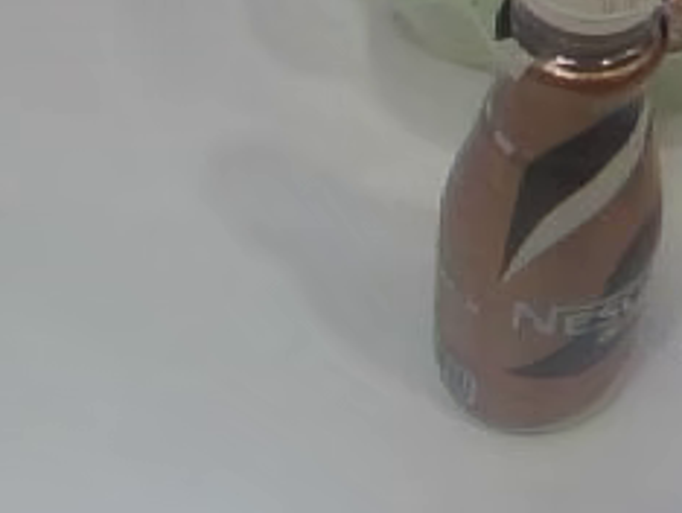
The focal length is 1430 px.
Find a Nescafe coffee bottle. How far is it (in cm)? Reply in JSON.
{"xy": [552, 190], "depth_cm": 33.6}
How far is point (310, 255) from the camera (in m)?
0.46
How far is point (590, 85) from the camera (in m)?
0.31
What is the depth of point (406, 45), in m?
0.50
